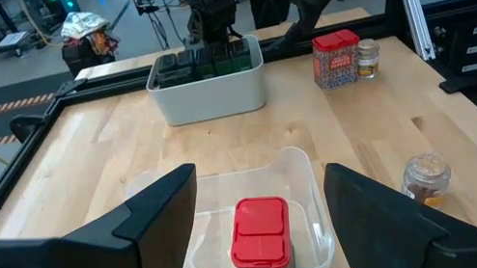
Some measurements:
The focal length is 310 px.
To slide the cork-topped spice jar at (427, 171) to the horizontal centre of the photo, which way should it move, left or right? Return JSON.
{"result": "left"}
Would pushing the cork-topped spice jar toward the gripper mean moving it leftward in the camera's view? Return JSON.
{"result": "yes"}
